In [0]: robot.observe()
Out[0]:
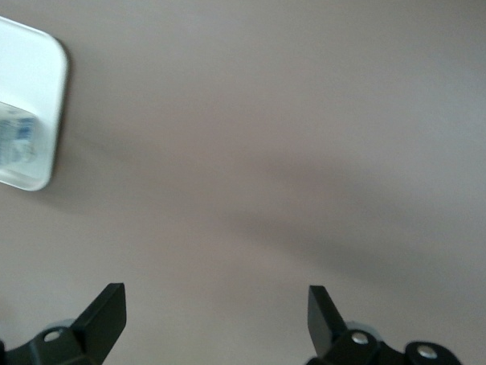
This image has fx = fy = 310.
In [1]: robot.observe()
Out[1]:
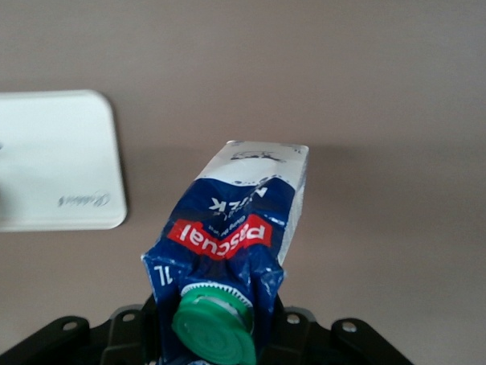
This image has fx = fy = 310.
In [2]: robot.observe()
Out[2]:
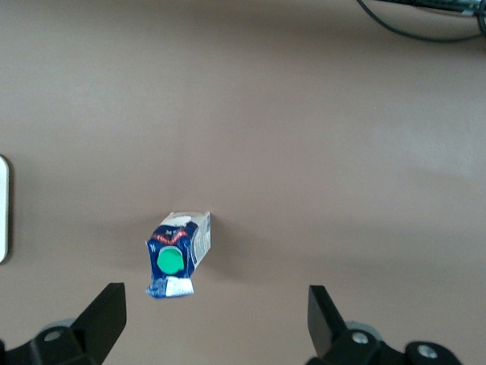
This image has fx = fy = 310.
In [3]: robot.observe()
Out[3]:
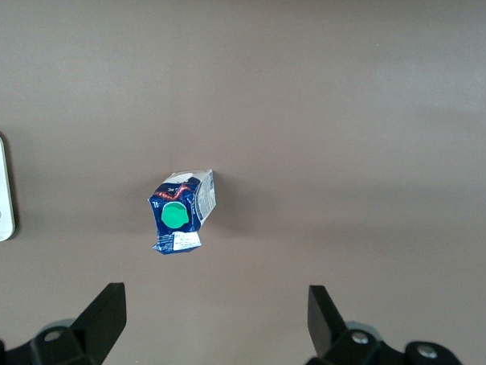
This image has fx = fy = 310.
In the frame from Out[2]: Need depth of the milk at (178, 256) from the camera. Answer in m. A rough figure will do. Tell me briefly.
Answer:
Close to 0.40 m.
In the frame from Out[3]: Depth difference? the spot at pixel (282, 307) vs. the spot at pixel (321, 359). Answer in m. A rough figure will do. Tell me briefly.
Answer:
by 0.53 m
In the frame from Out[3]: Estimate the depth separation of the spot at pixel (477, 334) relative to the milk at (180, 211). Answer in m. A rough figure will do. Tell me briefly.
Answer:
0.24 m behind.
